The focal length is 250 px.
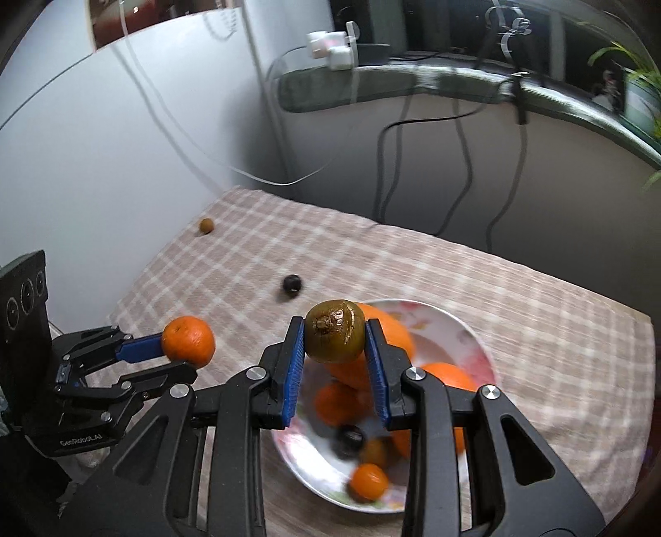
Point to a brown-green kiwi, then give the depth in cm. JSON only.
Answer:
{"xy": [335, 329], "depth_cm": 10.8}

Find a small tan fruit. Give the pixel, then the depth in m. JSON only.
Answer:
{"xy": [205, 225], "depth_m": 0.394}

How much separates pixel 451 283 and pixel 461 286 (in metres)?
0.01

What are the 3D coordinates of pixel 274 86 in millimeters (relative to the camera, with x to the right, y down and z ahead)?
(-121, -361, 428)

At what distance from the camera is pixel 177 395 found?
0.201 feet

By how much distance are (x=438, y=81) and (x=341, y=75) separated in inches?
6.52

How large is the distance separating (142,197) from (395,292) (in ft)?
1.39

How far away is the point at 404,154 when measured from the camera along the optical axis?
0.39 m

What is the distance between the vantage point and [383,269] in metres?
0.29

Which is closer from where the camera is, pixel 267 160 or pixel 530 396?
pixel 530 396

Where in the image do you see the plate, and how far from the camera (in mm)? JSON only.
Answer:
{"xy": [471, 335], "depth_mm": 182}

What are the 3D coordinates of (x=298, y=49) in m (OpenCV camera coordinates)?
(-0.083, -0.514, 0.456)

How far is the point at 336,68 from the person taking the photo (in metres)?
0.33

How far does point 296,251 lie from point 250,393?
0.27 metres

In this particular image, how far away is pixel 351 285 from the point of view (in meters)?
0.28

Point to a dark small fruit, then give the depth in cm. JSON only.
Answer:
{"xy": [292, 284], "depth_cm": 27.5}

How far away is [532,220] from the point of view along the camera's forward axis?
1.047 feet

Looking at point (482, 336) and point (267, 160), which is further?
point (267, 160)

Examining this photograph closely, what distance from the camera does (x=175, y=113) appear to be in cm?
32.6

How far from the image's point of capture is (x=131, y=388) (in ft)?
0.33

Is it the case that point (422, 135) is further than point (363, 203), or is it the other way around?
point (363, 203)
